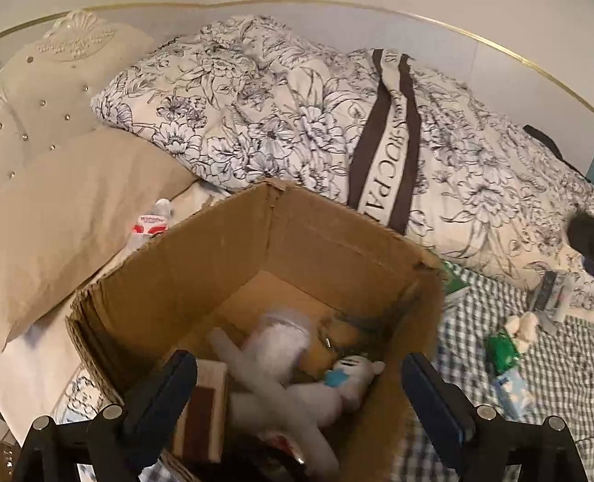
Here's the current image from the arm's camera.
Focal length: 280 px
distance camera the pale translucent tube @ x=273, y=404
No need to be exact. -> 20 cm
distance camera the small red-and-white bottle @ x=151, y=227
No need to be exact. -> 39 cm
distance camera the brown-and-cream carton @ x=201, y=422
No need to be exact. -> 15 cm
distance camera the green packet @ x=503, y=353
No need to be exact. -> 31 cm
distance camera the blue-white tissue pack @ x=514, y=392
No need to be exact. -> 26 cm
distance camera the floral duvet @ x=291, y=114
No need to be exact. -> 52 cm
